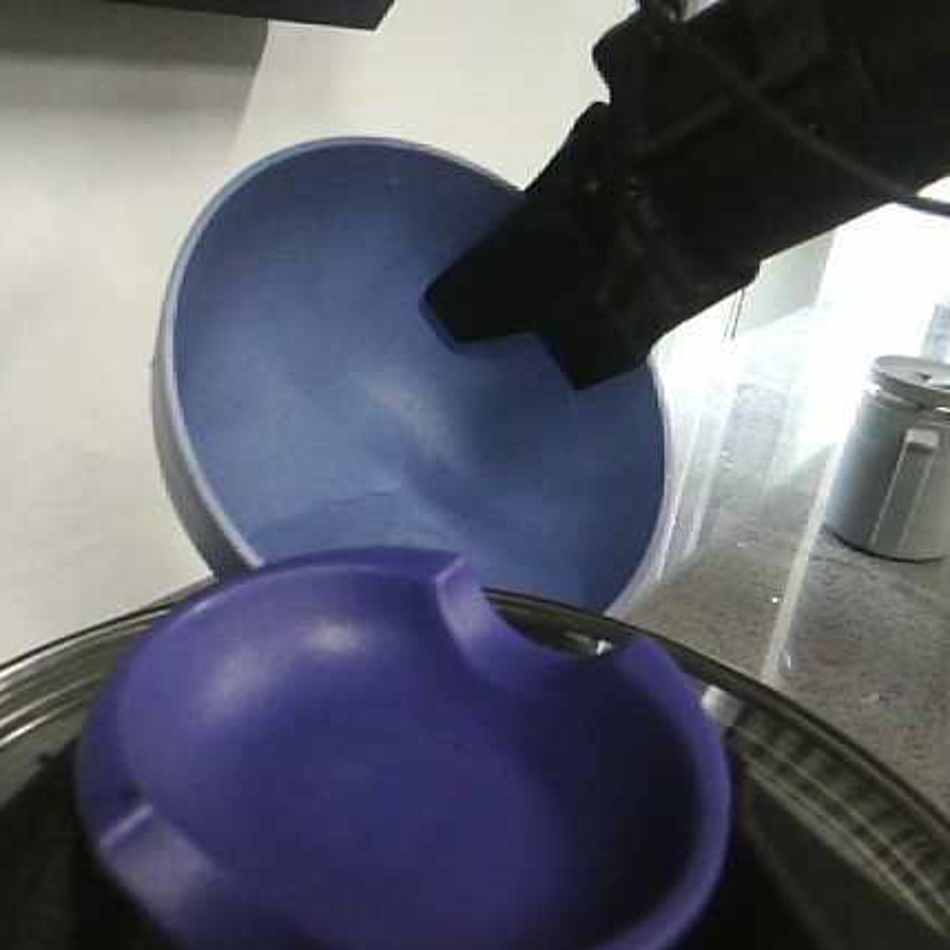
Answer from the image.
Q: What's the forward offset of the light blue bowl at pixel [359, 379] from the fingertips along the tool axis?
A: Approximately 23.3 cm
